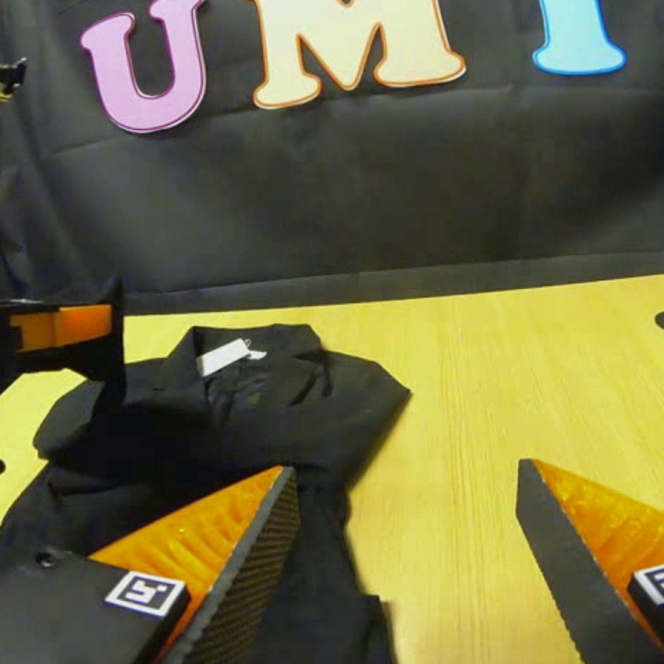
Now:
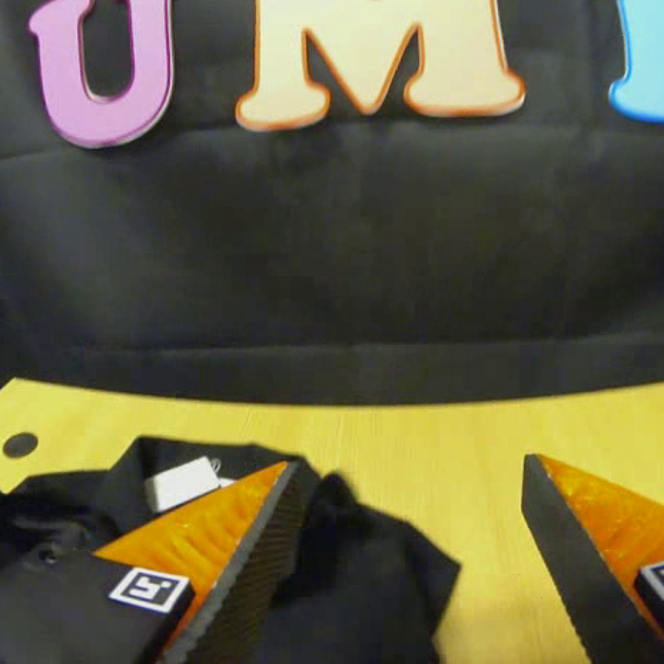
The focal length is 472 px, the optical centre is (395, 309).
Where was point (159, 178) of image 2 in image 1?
[197, 151]
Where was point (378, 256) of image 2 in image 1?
[369, 197]
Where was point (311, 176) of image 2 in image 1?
[312, 140]
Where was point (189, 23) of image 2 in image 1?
[212, 35]
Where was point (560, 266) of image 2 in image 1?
[512, 196]
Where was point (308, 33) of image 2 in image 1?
[300, 37]
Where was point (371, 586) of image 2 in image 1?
[346, 389]
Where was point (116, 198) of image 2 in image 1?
[165, 170]
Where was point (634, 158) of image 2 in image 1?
[560, 105]
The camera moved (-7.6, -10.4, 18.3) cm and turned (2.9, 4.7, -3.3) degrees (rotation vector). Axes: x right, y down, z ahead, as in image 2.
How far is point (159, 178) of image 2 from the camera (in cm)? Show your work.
In image 1: (197, 151)
Lens distortion: too large to triangulate
Depth ≈ 56.5 cm
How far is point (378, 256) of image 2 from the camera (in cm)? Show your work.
In image 1: (369, 197)
Lens distortion: too large to triangulate
Depth ≈ 61.2 cm
